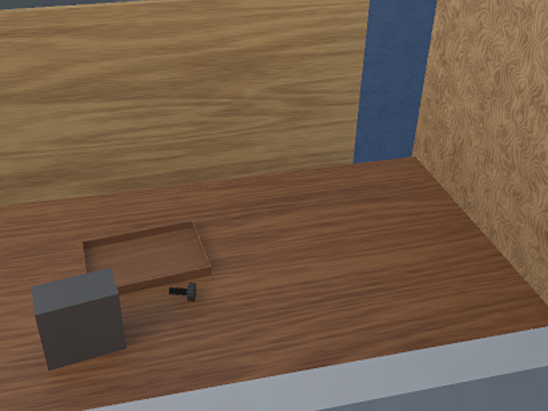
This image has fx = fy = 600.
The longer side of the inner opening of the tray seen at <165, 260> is 16.4 cm.
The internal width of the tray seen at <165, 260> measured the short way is 10.7 cm.
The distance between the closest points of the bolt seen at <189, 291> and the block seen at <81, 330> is 7.1 cm.
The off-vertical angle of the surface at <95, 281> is 90°.
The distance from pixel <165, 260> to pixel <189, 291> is 9.5 cm.
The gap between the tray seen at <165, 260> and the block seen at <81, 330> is 4.6 cm.
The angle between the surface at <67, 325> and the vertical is 0°.
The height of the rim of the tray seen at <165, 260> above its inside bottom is 1.4 cm.
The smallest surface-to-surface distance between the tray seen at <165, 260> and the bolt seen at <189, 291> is 2.1 cm.
